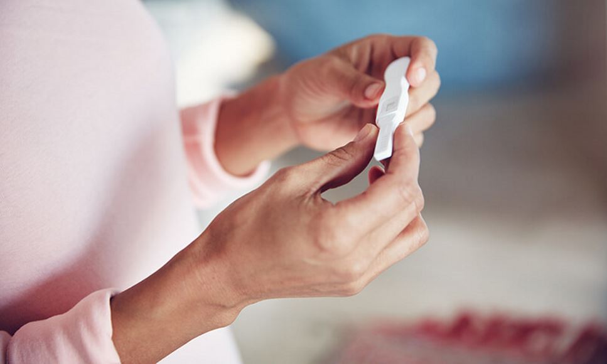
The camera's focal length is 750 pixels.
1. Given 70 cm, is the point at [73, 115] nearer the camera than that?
yep
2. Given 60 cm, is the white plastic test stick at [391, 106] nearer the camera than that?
yep
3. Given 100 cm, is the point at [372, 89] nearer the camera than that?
yep
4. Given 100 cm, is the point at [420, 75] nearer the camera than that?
yep
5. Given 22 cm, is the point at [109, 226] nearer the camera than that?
nope
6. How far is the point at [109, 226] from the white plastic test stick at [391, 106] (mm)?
about 200 mm
